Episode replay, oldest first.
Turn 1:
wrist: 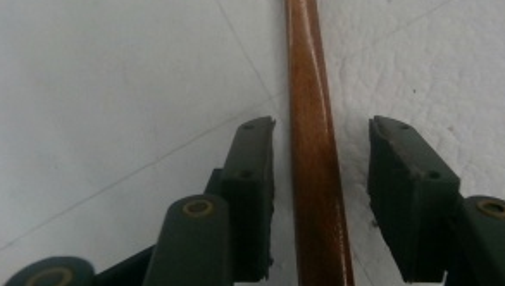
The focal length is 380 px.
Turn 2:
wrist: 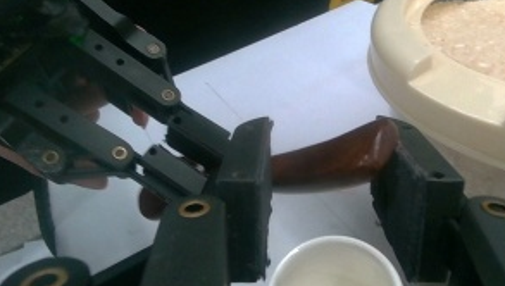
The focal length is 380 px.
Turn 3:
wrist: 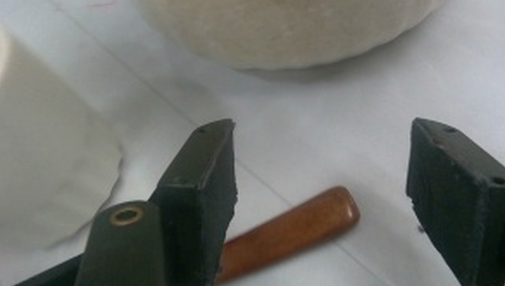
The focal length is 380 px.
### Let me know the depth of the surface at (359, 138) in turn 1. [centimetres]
11.1

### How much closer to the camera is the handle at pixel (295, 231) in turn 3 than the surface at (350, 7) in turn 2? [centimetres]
43.9

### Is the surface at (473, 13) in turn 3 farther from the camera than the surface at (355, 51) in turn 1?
yes

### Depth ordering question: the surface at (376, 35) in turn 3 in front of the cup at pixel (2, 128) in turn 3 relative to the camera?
no

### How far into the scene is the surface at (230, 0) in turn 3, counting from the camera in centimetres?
12.0

